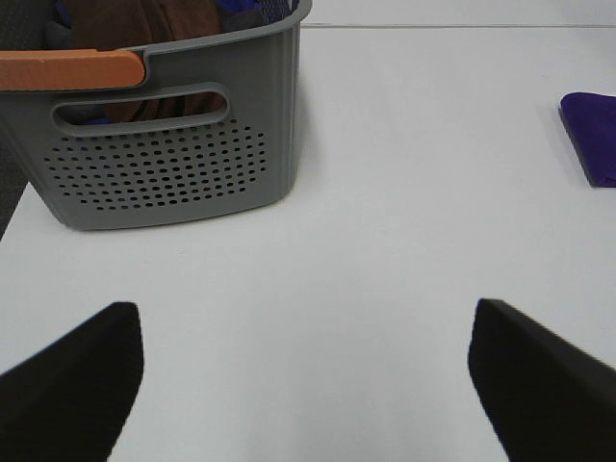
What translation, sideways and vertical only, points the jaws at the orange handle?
Left by 5.3 inches and up by 2.0 inches
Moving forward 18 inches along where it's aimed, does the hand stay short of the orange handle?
No
